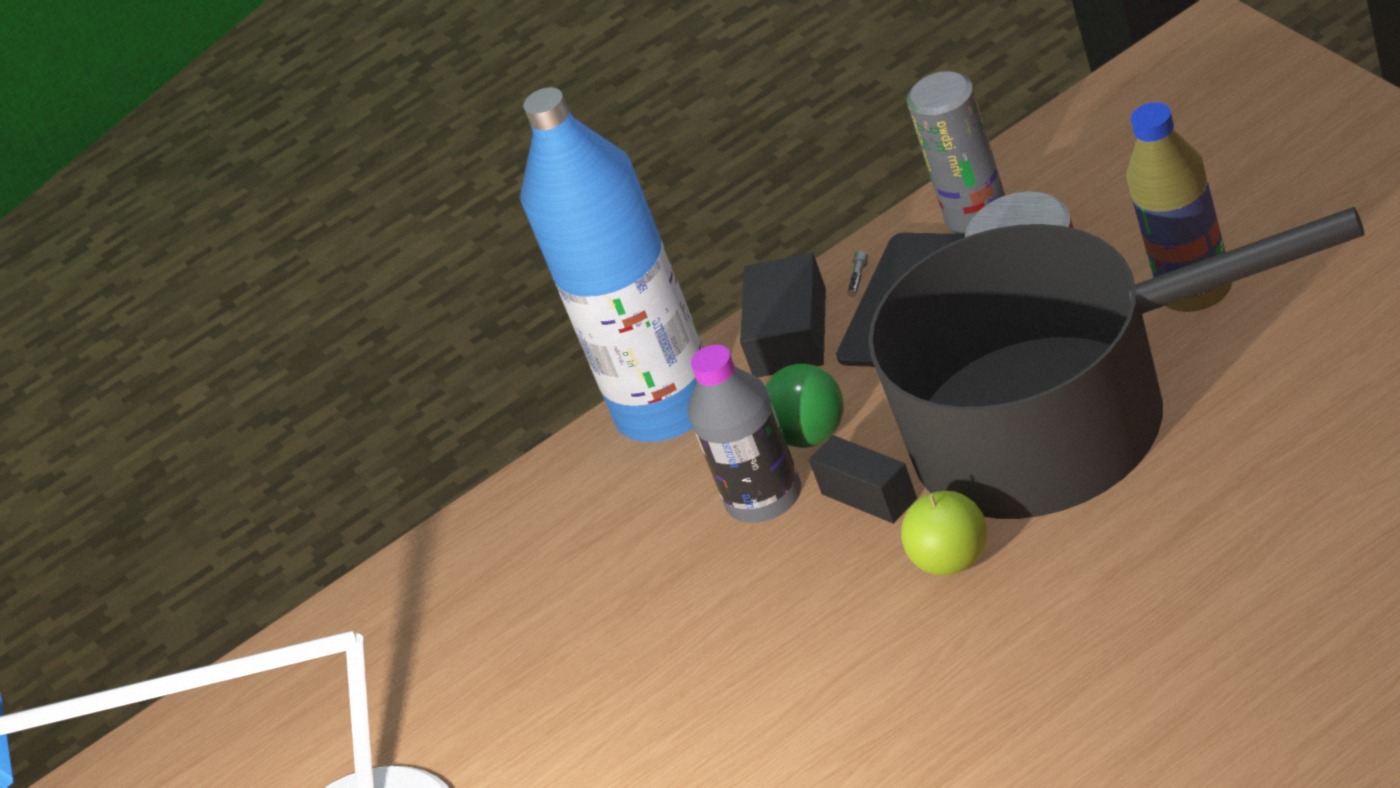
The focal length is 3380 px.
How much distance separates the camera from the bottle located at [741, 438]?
2.50 m
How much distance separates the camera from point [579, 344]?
4.28 m
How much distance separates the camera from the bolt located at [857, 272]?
2.72 m
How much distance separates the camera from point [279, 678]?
2.58 m
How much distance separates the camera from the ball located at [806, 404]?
2.55 m
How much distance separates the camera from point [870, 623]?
2.44 m
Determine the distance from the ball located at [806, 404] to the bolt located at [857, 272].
0.20 m
